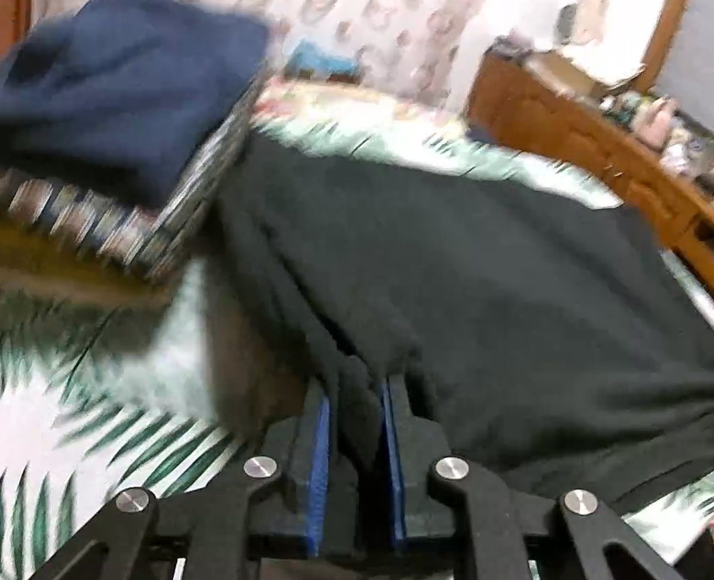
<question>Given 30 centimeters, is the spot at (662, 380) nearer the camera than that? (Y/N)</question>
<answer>Y</answer>
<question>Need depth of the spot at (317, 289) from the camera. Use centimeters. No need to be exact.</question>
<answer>I'd say 17 centimeters.</answer>
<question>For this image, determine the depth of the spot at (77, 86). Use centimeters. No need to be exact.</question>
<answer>About 16 centimeters from the camera.</answer>
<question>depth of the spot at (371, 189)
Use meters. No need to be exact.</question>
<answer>Around 0.29 meters.</answer>
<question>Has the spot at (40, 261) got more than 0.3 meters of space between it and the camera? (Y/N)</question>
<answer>N</answer>
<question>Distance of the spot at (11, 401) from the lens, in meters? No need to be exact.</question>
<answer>0.13 meters or so.</answer>
